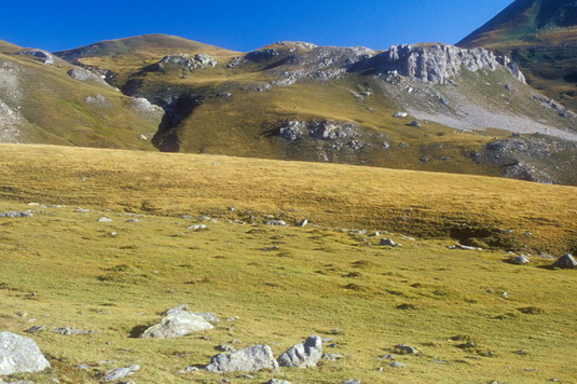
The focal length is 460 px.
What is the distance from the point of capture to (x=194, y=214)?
2270 inches

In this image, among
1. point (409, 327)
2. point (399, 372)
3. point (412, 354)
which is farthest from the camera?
point (409, 327)

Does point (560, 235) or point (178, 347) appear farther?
point (560, 235)

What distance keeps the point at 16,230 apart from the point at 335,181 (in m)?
49.6

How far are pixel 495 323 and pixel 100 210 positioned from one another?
1850 inches

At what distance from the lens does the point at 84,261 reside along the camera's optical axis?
108 ft

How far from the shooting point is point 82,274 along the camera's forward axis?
2947 cm

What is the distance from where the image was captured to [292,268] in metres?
35.6

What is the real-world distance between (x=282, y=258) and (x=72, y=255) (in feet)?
54.3

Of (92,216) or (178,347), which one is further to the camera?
(92,216)

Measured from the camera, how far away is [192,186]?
70688 millimetres

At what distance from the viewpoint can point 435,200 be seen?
65.5m

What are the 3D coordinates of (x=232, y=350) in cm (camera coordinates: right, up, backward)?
(-206, -581, -1652)

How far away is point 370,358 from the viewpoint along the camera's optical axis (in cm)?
1769

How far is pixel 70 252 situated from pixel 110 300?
12982 millimetres

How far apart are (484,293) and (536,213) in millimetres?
32185

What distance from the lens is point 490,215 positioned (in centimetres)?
5761

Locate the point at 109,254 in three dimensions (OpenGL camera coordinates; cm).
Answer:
(-1423, -495, -3576)

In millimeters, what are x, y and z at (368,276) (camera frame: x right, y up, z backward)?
(6055, -6475, -34832)

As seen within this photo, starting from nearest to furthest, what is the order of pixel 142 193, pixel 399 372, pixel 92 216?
pixel 399 372
pixel 92 216
pixel 142 193

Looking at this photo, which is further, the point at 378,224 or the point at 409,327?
the point at 378,224

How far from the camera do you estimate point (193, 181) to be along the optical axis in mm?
72899

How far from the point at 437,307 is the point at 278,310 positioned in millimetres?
10178
